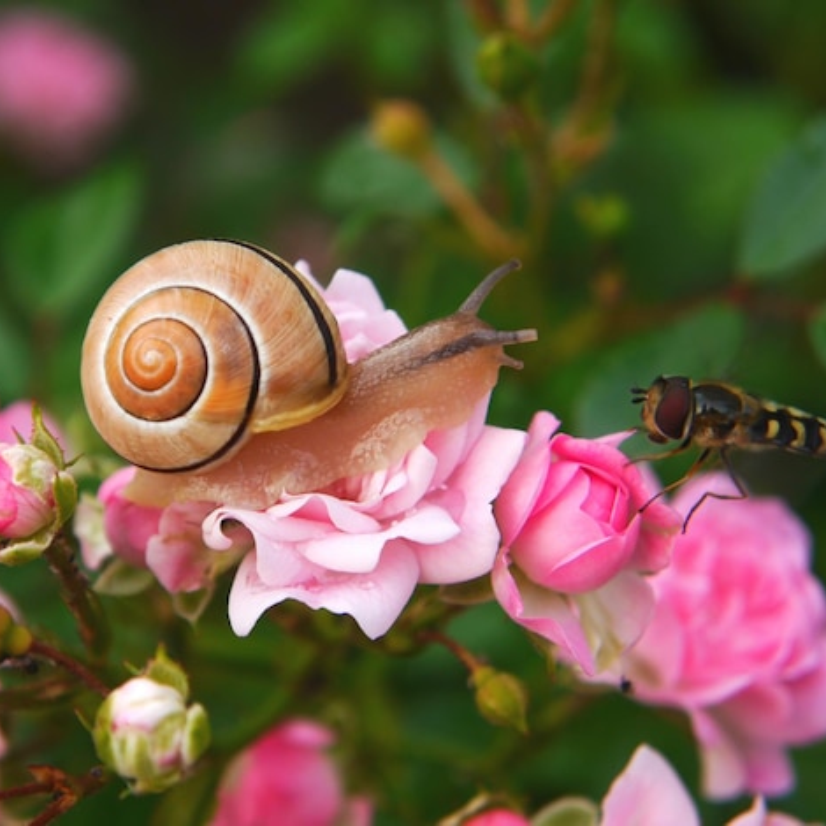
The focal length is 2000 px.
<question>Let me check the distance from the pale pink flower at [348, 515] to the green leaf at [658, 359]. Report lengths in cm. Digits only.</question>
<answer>5.3</answer>
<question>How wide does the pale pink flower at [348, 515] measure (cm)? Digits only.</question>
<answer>2.8</answer>
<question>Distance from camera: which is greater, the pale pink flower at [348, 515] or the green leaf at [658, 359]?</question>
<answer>green leaf</answer>
